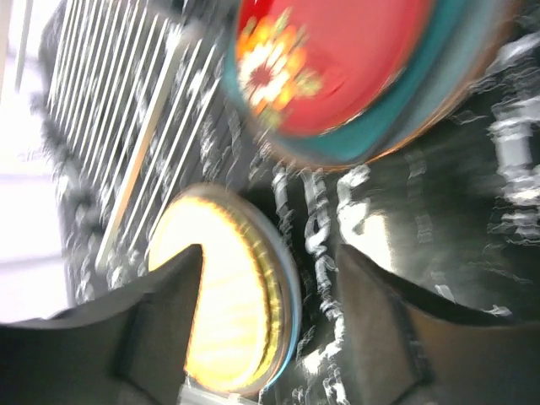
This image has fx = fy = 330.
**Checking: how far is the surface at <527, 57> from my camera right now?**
20.1cm

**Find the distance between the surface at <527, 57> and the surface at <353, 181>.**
13.8cm

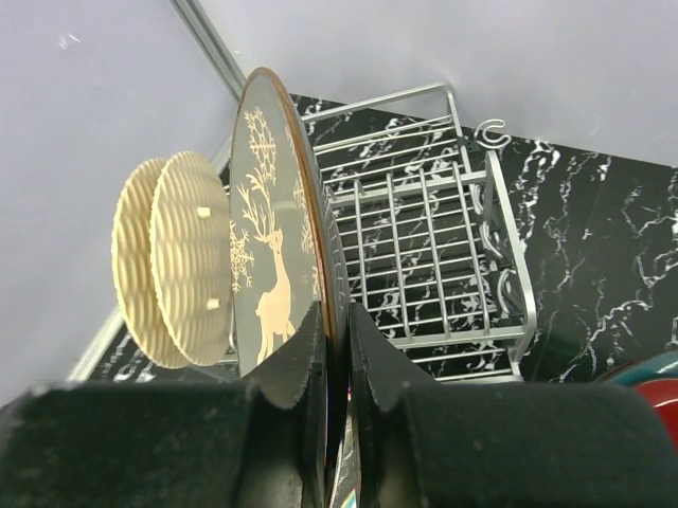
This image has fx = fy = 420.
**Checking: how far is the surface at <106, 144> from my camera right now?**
64.7cm

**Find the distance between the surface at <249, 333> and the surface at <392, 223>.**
35.4cm

